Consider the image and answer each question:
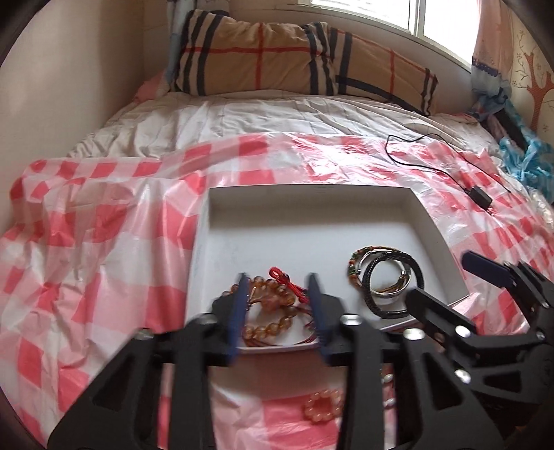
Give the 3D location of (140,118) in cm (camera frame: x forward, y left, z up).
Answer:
(52.9, 43.9, 34.7)

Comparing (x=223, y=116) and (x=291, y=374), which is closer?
(x=291, y=374)

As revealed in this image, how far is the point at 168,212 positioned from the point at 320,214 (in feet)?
0.631

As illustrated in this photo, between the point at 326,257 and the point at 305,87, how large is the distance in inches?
28.10

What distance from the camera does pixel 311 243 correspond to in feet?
0.796

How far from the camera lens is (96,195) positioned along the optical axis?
0.226 m

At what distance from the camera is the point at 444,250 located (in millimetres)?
207

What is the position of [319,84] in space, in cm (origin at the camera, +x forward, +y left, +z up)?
(67.6, -17.1, 53.7)

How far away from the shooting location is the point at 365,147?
437 mm

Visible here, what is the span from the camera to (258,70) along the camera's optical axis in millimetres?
624

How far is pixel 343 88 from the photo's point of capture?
0.709 m

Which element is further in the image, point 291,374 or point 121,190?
point 121,190

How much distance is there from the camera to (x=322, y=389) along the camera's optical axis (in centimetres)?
13.5

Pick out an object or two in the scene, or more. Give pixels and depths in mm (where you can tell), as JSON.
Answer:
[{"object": "plaid pillow", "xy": [294, 59], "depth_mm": 612}, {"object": "black braided band", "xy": [388, 277]}, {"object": "orange bead ring", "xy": [322, 405]}, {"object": "small adapter", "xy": [480, 197]}, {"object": "white tray", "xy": [312, 189], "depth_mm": 264}, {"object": "red cord", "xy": [295, 289]}]

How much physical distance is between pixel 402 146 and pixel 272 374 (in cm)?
56.3

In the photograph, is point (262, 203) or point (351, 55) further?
point (351, 55)

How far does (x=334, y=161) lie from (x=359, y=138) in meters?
0.140

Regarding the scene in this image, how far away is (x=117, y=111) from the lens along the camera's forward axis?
2.060ft
